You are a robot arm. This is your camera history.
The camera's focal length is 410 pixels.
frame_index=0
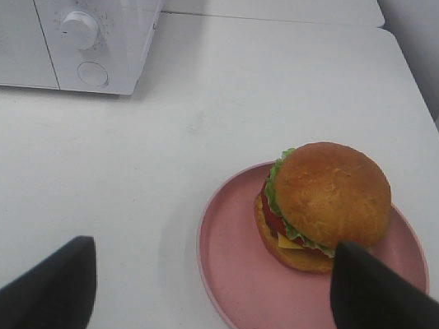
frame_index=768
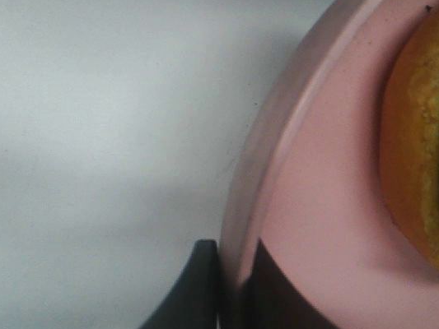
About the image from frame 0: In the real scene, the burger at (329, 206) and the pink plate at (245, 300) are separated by 0.112 m, point to point.
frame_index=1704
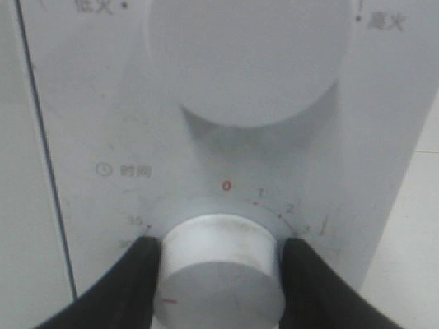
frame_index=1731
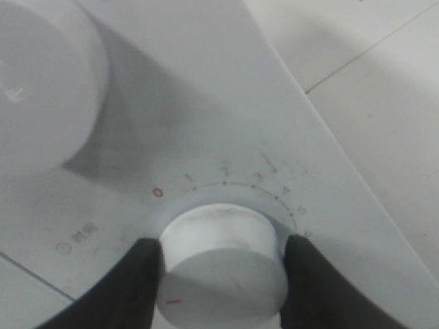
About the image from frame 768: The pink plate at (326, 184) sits 0.126 m from the camera.
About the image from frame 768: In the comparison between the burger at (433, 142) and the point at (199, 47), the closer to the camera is the burger at (433, 142).
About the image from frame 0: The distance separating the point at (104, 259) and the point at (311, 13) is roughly 0.531 m.
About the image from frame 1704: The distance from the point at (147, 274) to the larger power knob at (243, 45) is 0.060 m.
